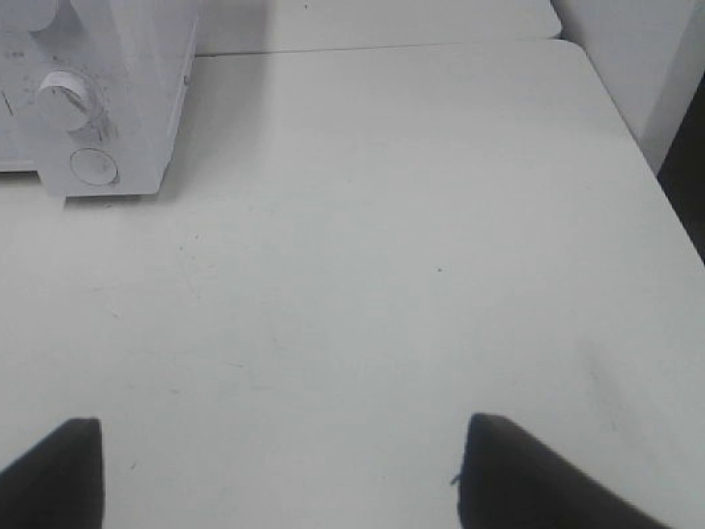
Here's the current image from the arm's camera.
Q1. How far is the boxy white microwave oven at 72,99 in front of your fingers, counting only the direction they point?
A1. Around 37 centimeters

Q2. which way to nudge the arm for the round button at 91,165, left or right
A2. Left

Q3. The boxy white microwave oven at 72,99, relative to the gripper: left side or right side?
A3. Left

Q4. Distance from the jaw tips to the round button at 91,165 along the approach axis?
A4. Around 42 centimeters

